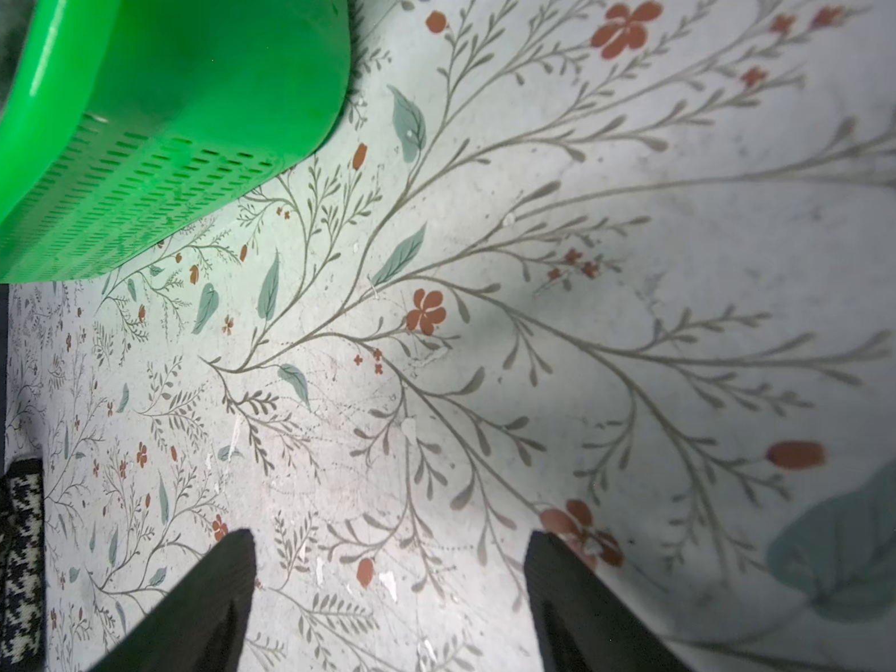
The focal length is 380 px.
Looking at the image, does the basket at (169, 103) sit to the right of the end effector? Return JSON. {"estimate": false}
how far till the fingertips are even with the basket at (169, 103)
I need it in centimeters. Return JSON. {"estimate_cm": 6.8}
